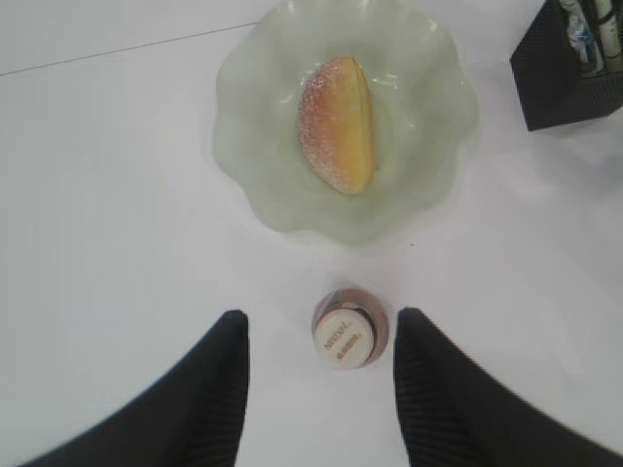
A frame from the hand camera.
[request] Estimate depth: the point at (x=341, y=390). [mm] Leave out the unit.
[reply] 415
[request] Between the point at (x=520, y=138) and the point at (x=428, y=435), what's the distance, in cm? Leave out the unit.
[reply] 39.4
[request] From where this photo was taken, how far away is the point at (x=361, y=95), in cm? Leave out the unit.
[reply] 39.7
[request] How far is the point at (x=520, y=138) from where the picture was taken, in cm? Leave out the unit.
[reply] 43.2
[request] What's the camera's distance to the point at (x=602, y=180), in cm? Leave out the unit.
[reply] 41.7
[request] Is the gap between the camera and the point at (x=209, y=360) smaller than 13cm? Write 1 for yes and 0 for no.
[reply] 1
